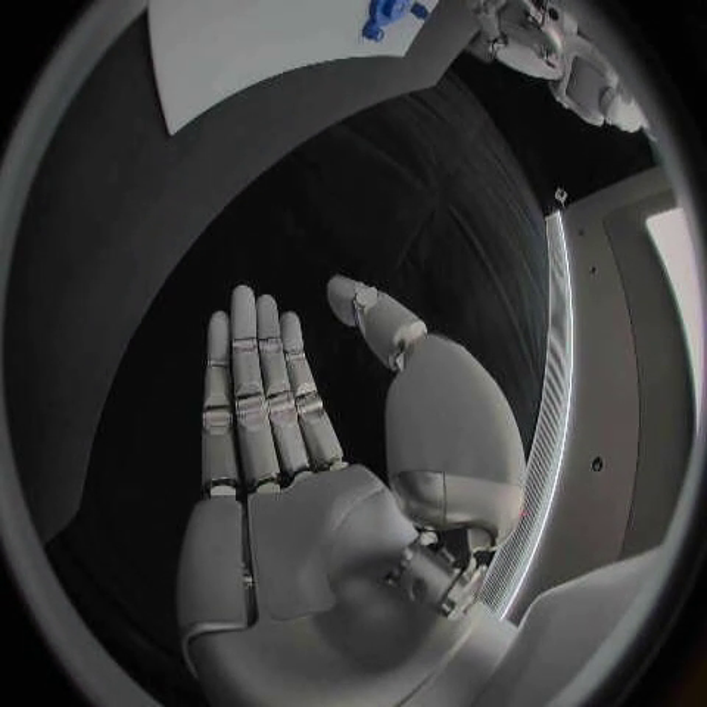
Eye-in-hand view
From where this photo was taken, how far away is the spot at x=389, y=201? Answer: 61.1 centimetres
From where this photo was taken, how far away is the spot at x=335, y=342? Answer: 51.2 centimetres
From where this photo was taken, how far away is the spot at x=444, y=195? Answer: 72.8 centimetres
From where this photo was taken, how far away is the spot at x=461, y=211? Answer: 75.6 centimetres
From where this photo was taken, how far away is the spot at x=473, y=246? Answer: 75.1 centimetres
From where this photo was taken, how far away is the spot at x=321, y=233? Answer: 51.9 centimetres
